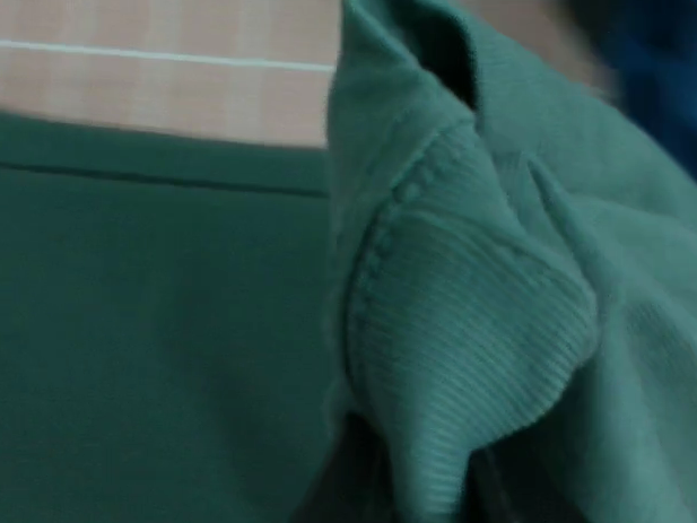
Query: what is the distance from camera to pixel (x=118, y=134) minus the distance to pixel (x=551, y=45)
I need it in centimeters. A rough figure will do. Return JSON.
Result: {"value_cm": 7}
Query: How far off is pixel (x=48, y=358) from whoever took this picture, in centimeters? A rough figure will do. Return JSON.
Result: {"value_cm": 46}
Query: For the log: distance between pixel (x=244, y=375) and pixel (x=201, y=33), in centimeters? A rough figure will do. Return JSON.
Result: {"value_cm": 17}
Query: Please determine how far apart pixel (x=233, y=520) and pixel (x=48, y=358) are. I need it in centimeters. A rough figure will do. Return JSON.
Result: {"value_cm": 12}
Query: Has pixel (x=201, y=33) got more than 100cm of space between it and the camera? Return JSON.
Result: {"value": false}
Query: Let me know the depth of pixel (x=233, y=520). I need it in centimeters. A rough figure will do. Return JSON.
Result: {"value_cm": 40}
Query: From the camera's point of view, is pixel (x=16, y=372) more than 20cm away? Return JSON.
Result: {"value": true}
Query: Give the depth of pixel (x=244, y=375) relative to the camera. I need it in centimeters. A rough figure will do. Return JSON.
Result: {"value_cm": 41}
